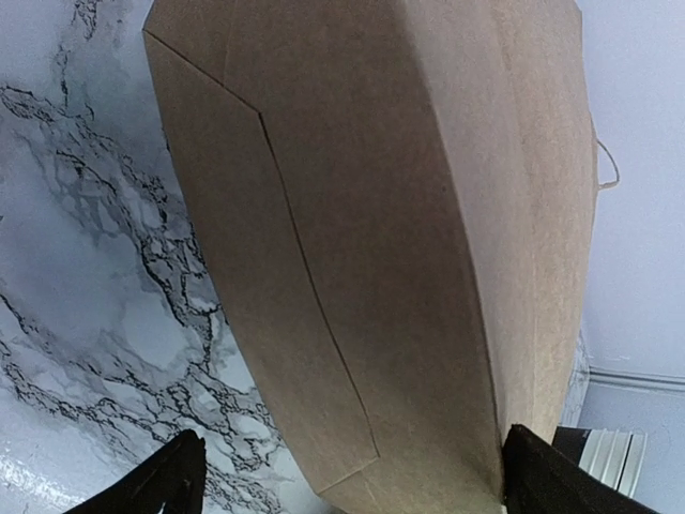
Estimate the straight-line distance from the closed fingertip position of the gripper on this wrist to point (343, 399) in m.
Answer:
0.023

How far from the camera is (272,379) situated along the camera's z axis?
0.144 m

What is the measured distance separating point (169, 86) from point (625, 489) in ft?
1.613

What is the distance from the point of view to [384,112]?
6.2 cm

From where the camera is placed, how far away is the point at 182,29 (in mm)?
95

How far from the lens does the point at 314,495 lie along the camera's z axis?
0.183 meters

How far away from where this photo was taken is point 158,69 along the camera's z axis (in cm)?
11.6

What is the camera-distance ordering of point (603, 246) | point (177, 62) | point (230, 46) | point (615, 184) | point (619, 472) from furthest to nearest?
point (603, 246), point (615, 184), point (619, 472), point (177, 62), point (230, 46)

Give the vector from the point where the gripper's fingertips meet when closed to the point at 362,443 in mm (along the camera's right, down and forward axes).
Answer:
(4, 12, 27)

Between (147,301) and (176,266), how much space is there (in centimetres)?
1.9

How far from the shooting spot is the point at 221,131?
0.328 feet

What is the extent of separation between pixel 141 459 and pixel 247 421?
5.5 cm

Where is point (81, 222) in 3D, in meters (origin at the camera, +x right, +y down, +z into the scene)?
(-0.102, -0.016, 0.111)

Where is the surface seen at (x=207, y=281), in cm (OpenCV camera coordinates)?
(-6.1, 0.7, 14.7)

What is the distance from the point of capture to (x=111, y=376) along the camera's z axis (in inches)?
4.64

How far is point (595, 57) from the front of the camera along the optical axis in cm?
26.0

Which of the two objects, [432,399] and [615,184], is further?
[615,184]

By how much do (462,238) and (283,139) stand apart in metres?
0.048

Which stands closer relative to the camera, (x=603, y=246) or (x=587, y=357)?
(x=603, y=246)

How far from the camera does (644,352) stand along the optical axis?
0.590 meters

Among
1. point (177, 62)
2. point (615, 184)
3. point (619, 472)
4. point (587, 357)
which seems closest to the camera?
point (177, 62)

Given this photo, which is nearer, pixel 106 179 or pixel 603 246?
pixel 106 179

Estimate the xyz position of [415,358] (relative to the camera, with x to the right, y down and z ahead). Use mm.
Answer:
(16, 23, 84)

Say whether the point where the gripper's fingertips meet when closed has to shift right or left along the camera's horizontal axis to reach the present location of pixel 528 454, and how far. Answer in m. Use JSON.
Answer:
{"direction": "right", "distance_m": 0.045}

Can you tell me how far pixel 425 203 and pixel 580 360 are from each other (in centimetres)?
74.0

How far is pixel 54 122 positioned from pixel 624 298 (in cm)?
73.3

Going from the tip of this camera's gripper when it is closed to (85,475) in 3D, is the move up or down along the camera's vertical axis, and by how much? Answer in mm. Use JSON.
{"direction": "down", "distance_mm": 35}
